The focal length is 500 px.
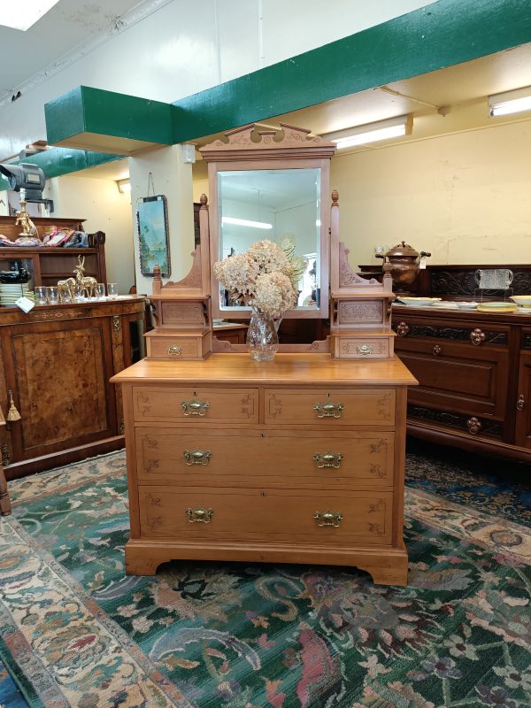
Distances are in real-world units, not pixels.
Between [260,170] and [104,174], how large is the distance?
4748 millimetres

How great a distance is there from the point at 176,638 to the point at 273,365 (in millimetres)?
1244

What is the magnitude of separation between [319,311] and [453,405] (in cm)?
144

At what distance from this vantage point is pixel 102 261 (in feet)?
20.9

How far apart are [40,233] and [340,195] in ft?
11.7

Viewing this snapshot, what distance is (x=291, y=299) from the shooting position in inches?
97.6

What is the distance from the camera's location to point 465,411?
3.45 meters

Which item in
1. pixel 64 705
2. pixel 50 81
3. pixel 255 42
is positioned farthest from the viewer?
pixel 50 81

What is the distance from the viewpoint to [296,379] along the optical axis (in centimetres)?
223

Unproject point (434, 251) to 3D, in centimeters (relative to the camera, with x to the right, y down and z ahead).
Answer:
(157, -95, 470)

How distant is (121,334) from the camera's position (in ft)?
13.4

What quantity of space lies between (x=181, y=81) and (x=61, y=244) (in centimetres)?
229

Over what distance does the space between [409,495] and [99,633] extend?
2.00m

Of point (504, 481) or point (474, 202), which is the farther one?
point (474, 202)

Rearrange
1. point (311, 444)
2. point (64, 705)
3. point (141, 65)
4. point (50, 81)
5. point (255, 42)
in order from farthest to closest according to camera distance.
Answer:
1. point (50, 81)
2. point (141, 65)
3. point (255, 42)
4. point (311, 444)
5. point (64, 705)

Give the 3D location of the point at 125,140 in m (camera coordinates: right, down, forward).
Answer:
(-1.27, -1.94, 4.57)

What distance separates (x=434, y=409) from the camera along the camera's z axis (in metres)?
3.62

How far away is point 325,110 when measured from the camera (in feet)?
12.1

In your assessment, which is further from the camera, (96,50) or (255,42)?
(96,50)

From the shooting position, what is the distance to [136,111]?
449 centimetres

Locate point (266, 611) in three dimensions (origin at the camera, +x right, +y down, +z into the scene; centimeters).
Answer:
(1, 111, 217)

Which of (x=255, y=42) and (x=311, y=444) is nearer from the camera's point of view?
(x=311, y=444)

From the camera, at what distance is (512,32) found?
2.51m
